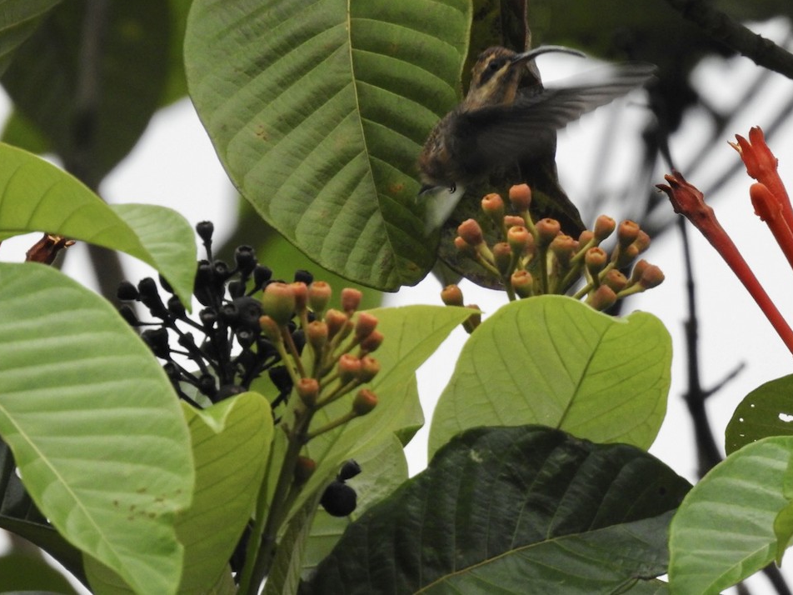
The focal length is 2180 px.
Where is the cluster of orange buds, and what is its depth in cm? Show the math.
Location: (554, 254)
Endpoints: (456, 236), (662, 274)
Apparent span = sqrt((662 - 456)**2 + (274 - 236)**2) = 209 px
Physical span ~ 5.4 cm
Distance = focal length * physical span / apparent span = 2180 * 5.4 / 209 = 56.3 cm
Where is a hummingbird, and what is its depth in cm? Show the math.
Location: (511, 119)
Endpoints: (421, 173), (645, 63)
Apparent span = sqrt((645 - 421)**2 + (173 - 63)**2) = 250 px
Physical span ~ 7.9 cm
Distance = focal length * physical span / apparent span = 2180 * 7.9 / 250 = 68.9 cm
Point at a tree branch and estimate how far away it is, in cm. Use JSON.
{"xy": [710, 14], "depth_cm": 71.6}
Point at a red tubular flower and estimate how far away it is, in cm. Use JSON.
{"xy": [777, 188], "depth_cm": 59.8}
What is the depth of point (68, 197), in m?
0.478
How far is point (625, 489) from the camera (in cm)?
51.5
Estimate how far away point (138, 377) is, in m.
0.445
